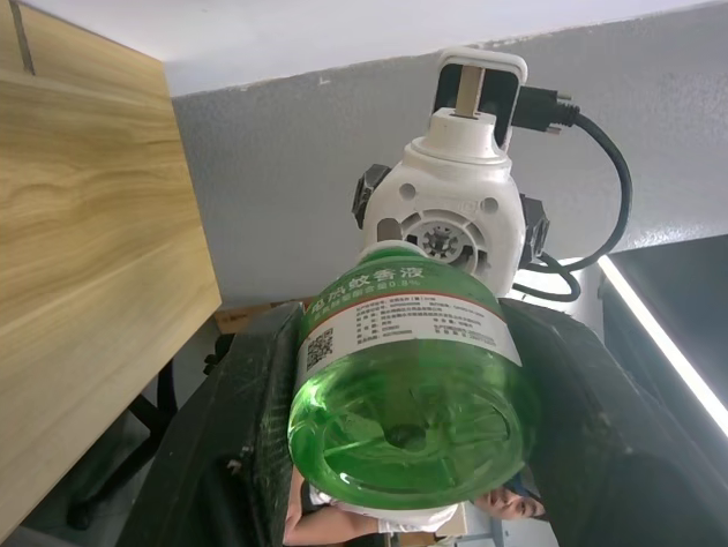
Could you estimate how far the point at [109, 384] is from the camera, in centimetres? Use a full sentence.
From where the picture was taken, the point at [109, 384] is about 33.0 centimetres away.
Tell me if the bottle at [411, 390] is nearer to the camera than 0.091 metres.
Yes
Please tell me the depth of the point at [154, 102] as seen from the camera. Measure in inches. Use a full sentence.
Measured from the camera, the point at [154, 102] is 19.5 inches away.
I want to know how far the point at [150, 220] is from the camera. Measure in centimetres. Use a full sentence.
Looking through the camera, the point at [150, 220] is about 43.5 centimetres away.
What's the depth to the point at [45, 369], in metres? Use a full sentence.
The depth of the point at [45, 369] is 0.271 metres.
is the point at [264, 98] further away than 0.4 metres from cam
Yes
